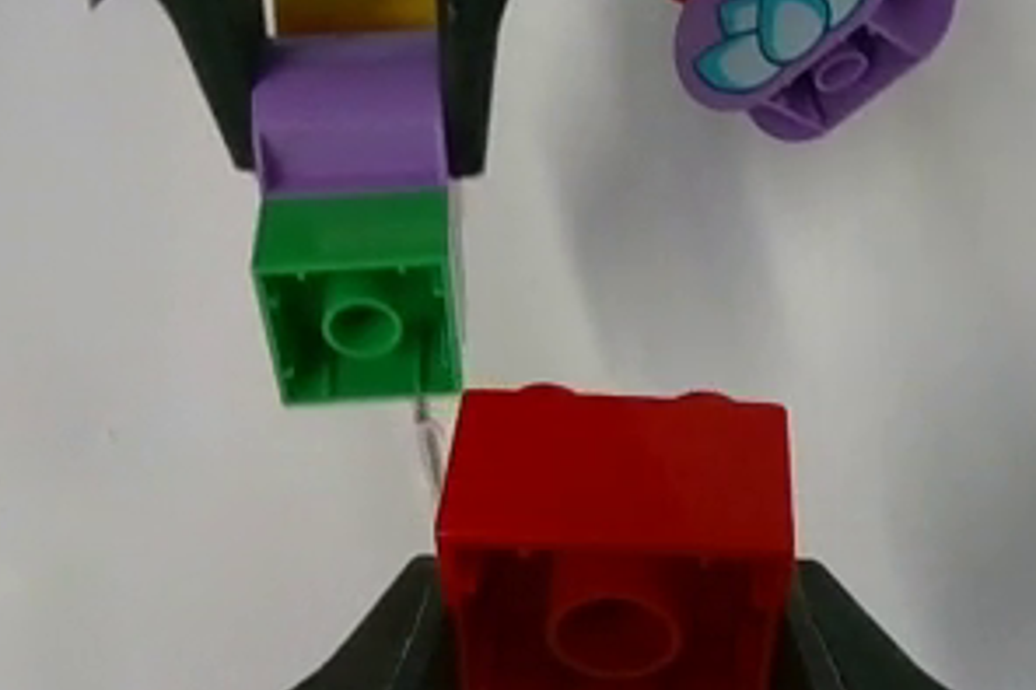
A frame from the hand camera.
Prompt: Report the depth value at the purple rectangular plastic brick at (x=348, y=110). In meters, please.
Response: Close to 0.229 meters.

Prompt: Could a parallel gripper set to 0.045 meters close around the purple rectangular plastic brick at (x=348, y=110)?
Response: yes

